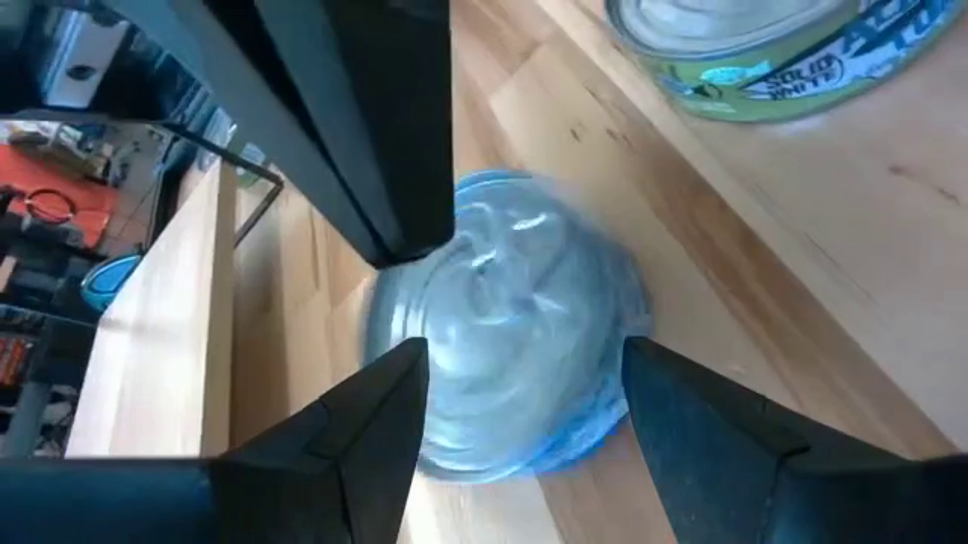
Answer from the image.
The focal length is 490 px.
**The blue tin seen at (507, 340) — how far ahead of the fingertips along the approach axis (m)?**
0.027

